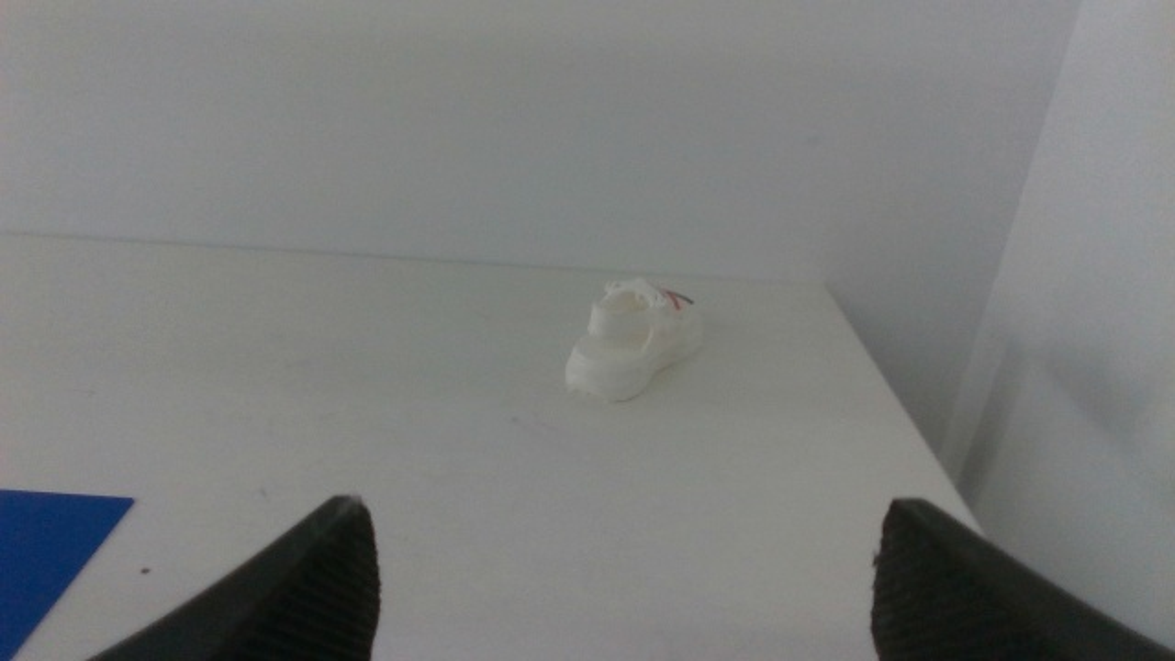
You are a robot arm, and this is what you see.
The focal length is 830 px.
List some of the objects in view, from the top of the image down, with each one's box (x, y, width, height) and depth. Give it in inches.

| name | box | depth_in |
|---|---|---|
| white shoe | [565, 279, 136, 123] | 19.3 |
| blue mat | [0, 490, 132, 171] | 13.6 |

